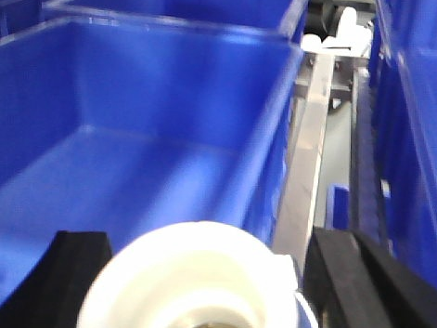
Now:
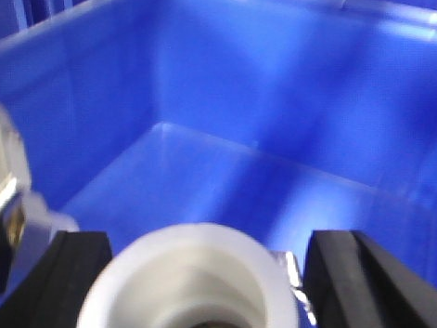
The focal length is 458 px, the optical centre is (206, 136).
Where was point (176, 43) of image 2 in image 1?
[90, 62]
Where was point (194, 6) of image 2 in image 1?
[100, 35]
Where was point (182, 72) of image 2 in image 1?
[96, 83]
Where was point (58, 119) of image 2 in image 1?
[7, 109]
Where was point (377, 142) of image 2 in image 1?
[233, 118]
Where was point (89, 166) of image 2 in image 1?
[30, 150]
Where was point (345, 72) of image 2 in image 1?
[205, 71]
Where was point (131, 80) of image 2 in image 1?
[58, 89]
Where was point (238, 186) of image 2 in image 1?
[142, 158]
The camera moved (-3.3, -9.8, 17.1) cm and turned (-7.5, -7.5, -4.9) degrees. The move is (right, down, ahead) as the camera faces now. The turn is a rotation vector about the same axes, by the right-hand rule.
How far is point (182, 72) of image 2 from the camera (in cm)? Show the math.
Match in image 1: (96, 83)
Lens distortion: small
Corrected for the turn = (96, 83) rotated by (7.5, 7.5, 4.9) degrees = (163, 16)
Disparity in y = 16 - 72 = -56 px
Pixels from centre = 16 - 136 = -120 px
Depth = (focal length * move down - pixels from centre * move ahead) / disparity = (458 * (-9.8) - (-120) * 17.1) / (-56) = (-4488.4 - (-2052)) / (-56) = -2436.4 / (-56) = 43.5 cm
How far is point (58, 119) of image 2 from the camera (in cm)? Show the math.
Match in image 1: (7, 109)
Lens distortion: small
Corrected for the turn = (7, 109) rotated by (7.5, 7.5, 4.9) degrees = (77, 37)
Disparity in y = 37 - 119 = -82 px
Pixels from centre = 37 - 136 = -99 px
Depth = (focal length * move down - pixels from centre * move ahead) / disparity = (458 * (-9.8) - (-99) * 17.1) / (-82) = (-4488.4 - (-1692.9)) / (-82) = -2795.5 / (-82) = 34.1 cm
